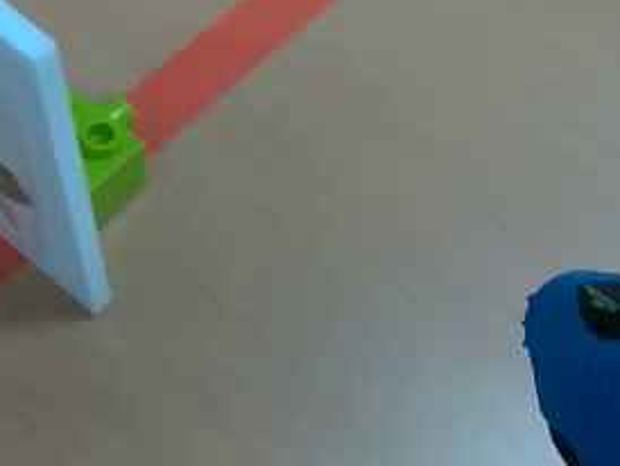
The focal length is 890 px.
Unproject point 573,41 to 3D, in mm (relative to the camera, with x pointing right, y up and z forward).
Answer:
(81, 59, 284)

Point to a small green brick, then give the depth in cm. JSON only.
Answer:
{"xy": [105, 150], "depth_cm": 22.3}

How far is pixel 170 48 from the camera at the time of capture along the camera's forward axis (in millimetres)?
273

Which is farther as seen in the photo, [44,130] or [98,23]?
[98,23]

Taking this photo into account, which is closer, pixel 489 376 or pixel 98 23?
pixel 489 376

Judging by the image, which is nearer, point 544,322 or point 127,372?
point 544,322

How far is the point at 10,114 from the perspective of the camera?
167mm

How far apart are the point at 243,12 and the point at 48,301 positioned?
0.112 meters

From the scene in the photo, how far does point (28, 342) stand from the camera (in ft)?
0.742

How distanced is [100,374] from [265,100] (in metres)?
0.095

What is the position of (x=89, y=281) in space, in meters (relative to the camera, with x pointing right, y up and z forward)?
(-0.054, -0.012, 0.215)

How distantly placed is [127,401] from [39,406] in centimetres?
2.2

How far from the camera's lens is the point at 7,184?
20.0 cm

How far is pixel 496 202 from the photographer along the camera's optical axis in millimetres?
256

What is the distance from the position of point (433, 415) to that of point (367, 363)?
21 mm

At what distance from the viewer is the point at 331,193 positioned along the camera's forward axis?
253 mm

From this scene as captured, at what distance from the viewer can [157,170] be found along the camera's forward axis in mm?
251

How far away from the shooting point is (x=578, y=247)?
250 millimetres
